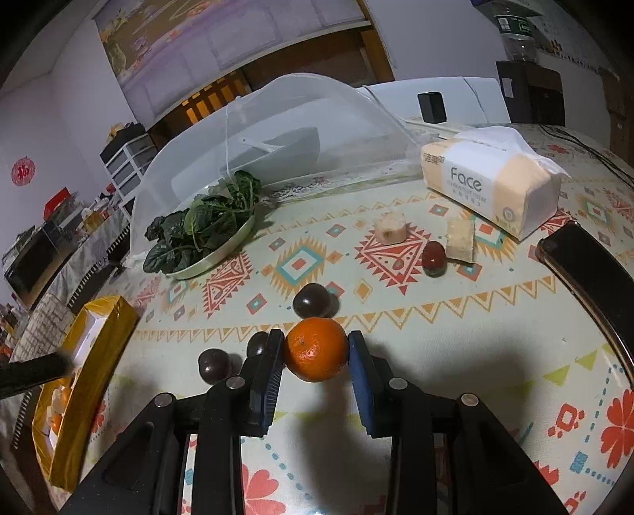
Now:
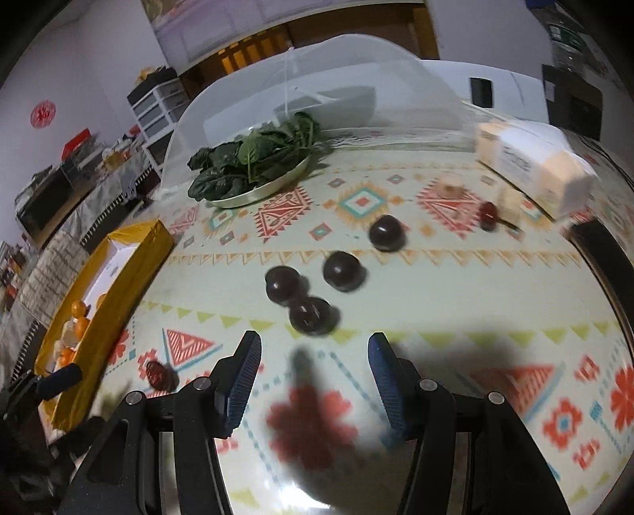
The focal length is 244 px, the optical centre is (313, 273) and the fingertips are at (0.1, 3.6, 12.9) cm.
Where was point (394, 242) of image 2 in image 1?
[323, 311]
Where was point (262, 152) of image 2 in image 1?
[201, 222]
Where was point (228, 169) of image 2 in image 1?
[176, 242]
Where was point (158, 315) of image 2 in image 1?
[126, 390]
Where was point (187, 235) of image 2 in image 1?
[149, 308]
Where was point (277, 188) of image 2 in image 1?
[222, 256]
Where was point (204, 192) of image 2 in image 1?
[156, 267]
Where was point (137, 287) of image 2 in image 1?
[109, 360]
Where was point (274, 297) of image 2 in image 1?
[208, 379]
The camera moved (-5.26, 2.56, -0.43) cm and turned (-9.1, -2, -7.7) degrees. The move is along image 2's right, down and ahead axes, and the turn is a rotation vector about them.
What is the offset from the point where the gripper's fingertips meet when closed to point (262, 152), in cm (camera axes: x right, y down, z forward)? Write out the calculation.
In image 1: (201, 222)
Lens distortion: too large to triangulate
Depth by eye ≈ 26.4 cm
Right of the camera ≈ -6.1 cm
Down from the camera ≈ -14.7 cm
Offset = (right, down, depth) - fingertips = (-6.1, -14.7, 26.4) - (0.1, 3.6, 12.9) = (-6.2, -18.3, 13.5) cm
Would the fingertips close on that exact spot? no
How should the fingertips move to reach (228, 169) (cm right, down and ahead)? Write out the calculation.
In image 1: (176, 242)
Lens distortion: too large to triangulate
Depth by eye ≈ 28.9 cm
Right of the camera ≈ -11.2 cm
Down from the camera ≈ -13.8 cm
Offset = (right, down, depth) - fingertips = (-11.2, -13.8, 28.9) - (0.1, 3.6, 12.9) = (-11.3, -17.4, 16.0) cm
Would the fingertips close on that exact spot? no
